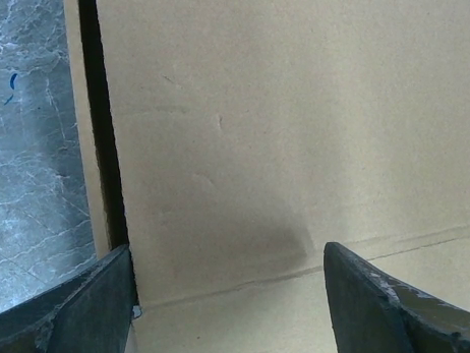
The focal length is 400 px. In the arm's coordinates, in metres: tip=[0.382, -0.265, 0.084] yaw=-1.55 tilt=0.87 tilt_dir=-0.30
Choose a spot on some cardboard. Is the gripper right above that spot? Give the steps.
Cardboard: at (308, 102)
Going straight down, the gripper lands at: (225, 252)
Error right in the picture ~ 0.035 m
Error up in the picture ~ 0.057 m
Picture right, in the arm's axes = (cos(yaw), sin(yaw)) = (cos(-1.55), sin(-1.55)) = (0.021, -1.000)
Picture up, in the arm's axes = (-sin(yaw), cos(yaw)) = (1.000, 0.021)
Move = error right * picture right + error up * picture up = 0.035 * (0.021, -1.000) + 0.057 * (1.000, 0.021) = (0.058, -0.034) m
New position = tip + move = (0.382, -0.265) + (0.058, -0.034) = (0.440, -0.299) m
Distance to move = sqrt(0.058**2 + (-0.034)**2) = 0.067 m
Lined up (within 0.02 m)? 0.067 >= 0.02, so no
